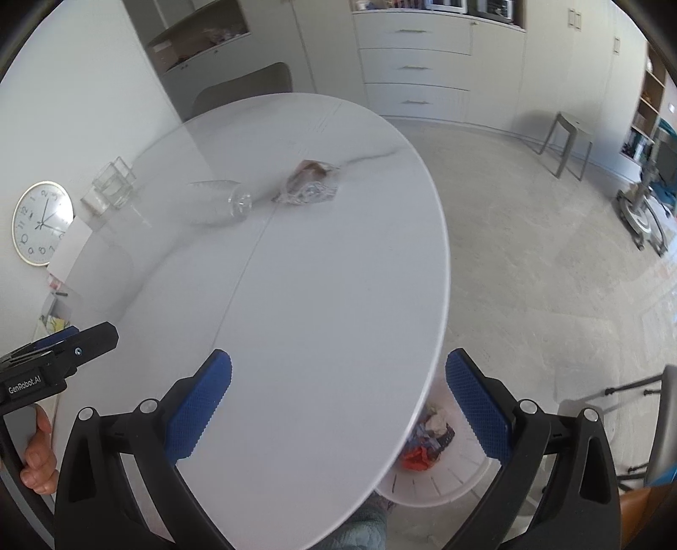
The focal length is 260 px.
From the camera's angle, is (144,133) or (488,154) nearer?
(144,133)

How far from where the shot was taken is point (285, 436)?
0.215m

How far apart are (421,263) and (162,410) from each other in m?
0.272

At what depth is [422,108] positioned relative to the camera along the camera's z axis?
1.610 metres

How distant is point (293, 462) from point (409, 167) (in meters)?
0.410

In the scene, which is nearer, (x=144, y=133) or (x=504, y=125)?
(x=144, y=133)

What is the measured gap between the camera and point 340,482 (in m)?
0.185

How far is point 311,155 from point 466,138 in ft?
5.603

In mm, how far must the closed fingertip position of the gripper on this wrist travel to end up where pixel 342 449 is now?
140

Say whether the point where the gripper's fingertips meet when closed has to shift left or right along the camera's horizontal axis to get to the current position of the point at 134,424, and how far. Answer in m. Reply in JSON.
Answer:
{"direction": "left", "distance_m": 0.062}

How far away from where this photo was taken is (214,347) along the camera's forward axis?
10.81 inches

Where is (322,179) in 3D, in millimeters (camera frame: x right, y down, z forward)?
(-22, -148, 367)

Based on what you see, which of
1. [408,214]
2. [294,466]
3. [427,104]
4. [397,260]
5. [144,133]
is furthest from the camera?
[427,104]

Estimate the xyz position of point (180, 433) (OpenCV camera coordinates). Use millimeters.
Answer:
(-50, 49, 61)

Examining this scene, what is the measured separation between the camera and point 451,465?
1.351 ft

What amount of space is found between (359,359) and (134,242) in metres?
0.501

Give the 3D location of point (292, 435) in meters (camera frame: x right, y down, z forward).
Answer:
(-0.043, 0.149, 0.215)

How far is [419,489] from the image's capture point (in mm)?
366

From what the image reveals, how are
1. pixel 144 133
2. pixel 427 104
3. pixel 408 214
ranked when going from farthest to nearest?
pixel 427 104 > pixel 144 133 > pixel 408 214

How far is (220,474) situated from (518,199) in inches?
66.69

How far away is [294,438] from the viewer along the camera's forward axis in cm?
21.3

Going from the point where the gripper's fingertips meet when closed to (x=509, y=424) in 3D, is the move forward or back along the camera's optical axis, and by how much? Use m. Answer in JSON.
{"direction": "back", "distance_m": 0.072}

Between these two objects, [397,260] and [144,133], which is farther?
[144,133]

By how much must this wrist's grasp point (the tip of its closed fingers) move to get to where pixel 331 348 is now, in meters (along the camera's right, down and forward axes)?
(-0.007, 0.032, 0.123)

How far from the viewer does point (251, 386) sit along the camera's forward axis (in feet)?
0.805

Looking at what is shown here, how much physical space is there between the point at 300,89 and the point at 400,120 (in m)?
0.846

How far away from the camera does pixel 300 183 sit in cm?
34.7
